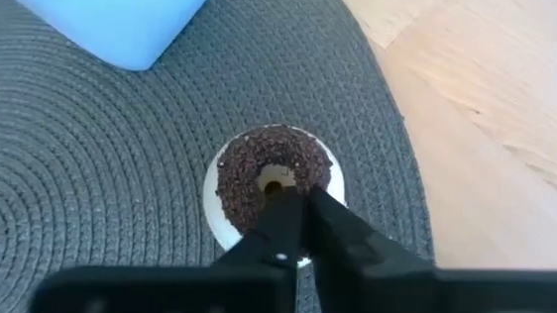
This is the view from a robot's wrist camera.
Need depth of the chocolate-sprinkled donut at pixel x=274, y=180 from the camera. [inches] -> roughly 4.4 inches
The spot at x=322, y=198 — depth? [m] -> roughly 0.097 metres
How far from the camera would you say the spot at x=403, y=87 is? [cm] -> roughly 12.4 centimetres
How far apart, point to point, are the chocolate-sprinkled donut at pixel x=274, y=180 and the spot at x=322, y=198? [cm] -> roughly 2.1 centimetres
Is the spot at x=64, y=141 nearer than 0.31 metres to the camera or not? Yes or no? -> yes
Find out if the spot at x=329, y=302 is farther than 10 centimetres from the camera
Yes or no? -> no
